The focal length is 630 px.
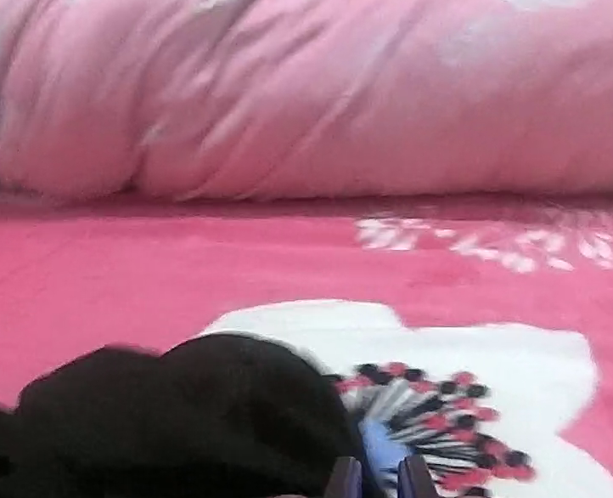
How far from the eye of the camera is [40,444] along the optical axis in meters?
0.208

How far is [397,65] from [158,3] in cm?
16.0

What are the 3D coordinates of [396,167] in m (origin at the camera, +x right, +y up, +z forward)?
(0.059, 0.055, 0.420)

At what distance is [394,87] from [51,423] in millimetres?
281

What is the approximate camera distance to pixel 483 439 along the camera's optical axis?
0.810 feet

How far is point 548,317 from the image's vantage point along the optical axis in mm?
324

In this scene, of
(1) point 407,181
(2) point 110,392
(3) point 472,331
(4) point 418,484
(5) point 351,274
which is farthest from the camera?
(1) point 407,181

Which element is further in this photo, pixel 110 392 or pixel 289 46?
pixel 289 46

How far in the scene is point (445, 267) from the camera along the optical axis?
1.219ft

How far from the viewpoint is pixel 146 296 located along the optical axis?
353 mm

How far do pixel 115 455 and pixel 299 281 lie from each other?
19.2cm

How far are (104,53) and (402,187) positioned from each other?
0.222 metres

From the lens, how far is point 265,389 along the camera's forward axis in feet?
0.639

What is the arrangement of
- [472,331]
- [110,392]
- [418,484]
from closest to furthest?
[418,484] < [110,392] < [472,331]

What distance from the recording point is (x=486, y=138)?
0.403 m

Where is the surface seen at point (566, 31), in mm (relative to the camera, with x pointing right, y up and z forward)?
(164, 146, 372)

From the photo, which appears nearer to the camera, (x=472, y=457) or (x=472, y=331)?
(x=472, y=457)

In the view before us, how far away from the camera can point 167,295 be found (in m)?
0.354

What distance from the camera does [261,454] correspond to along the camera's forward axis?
17.7 cm

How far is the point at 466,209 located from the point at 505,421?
0.701 feet

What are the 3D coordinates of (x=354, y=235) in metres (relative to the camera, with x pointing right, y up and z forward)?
(0.030, 0.009, 0.407)

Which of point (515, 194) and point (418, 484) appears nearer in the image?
point (418, 484)

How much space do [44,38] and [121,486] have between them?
337 millimetres
